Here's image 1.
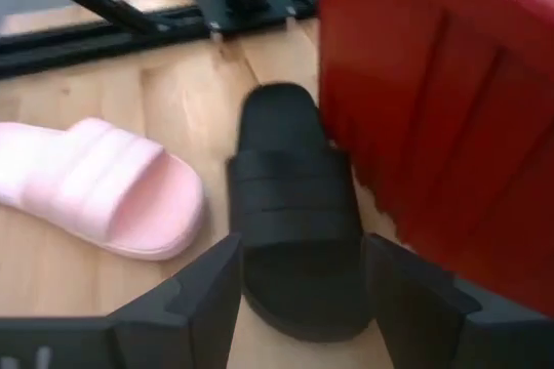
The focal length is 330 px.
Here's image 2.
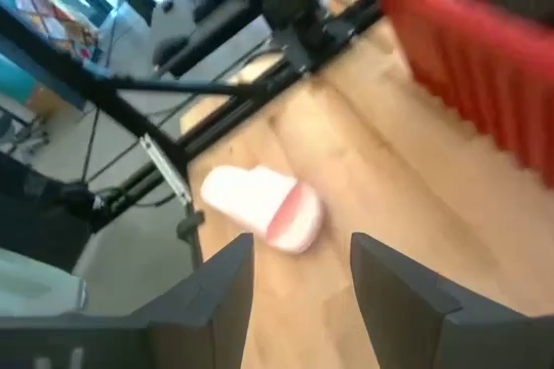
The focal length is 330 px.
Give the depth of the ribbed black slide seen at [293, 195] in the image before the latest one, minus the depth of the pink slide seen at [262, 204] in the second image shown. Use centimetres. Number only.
-21.7

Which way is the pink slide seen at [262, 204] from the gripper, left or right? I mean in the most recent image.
left

